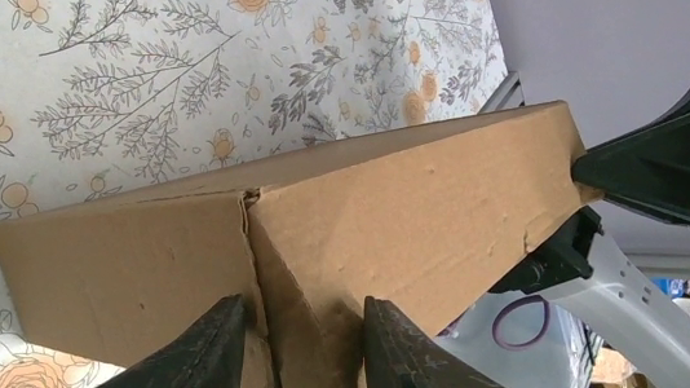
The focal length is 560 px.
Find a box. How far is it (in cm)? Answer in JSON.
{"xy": [401, 215], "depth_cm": 17.7}
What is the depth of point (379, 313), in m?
0.126
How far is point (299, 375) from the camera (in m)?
0.148
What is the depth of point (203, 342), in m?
0.107
